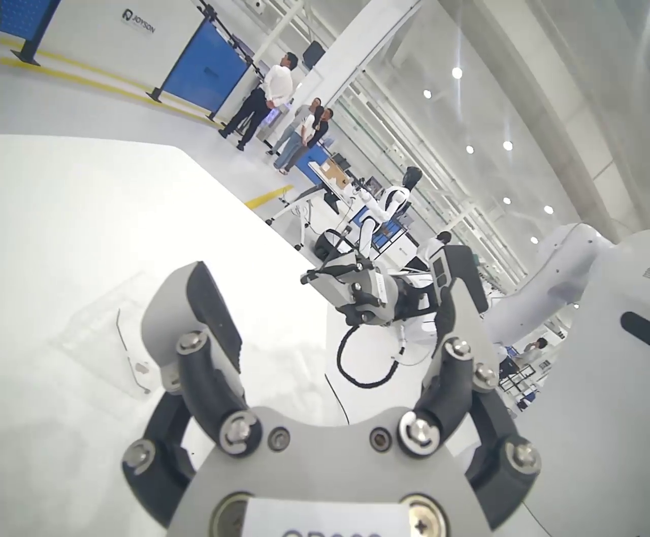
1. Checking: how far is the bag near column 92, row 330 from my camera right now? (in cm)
22.2 centimeters
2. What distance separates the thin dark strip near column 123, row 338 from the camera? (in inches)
9.4 inches
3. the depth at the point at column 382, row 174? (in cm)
562.6 centimeters
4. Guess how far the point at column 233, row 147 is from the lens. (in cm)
370.2 centimeters
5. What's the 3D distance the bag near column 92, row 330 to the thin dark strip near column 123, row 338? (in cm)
2.7 centimeters
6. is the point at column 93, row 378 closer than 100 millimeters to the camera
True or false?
false
